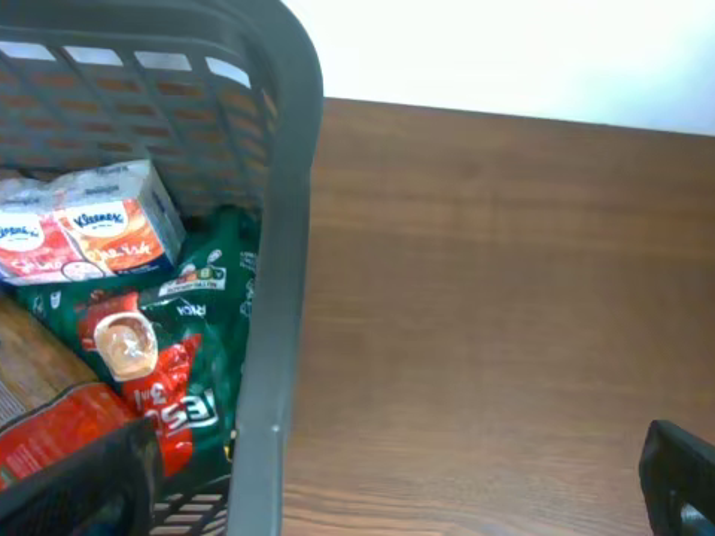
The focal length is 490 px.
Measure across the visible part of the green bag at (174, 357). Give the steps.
Physical size ≈ 16.2 cm
Edges: (142, 275), (221, 474)
Apparent size = √((221 − 142)² + (474 − 275)²) = 214 px
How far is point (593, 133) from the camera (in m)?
0.537
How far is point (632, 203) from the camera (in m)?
0.515
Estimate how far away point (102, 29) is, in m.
0.240
